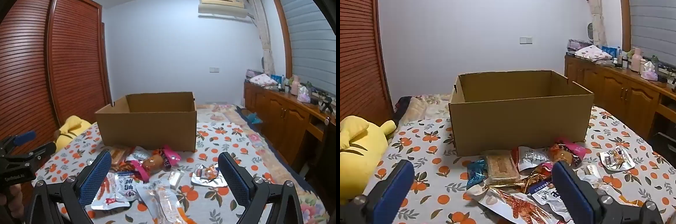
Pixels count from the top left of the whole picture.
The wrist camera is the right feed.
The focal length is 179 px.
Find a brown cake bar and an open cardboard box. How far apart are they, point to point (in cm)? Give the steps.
Brown cake bar: at (501, 166), depth: about 30.6 cm
Open cardboard box: at (519, 116), depth: about 33.3 cm
Gap in the image plane: about 9.5 cm
Depth gap = 33.3 - 30.6 = 2.7 cm
Distance = sqrt(gap in the image plane^2 + depth gap^2) = sqrt(9.5^2 + 2.7^2) = 9.9 cm
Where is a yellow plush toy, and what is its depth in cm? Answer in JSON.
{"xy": [353, 151], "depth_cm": 46.0}
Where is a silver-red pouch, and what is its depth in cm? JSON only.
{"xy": [525, 212], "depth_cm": 21.1}
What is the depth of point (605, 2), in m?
1.530
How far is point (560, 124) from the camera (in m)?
0.351
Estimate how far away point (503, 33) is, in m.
2.054
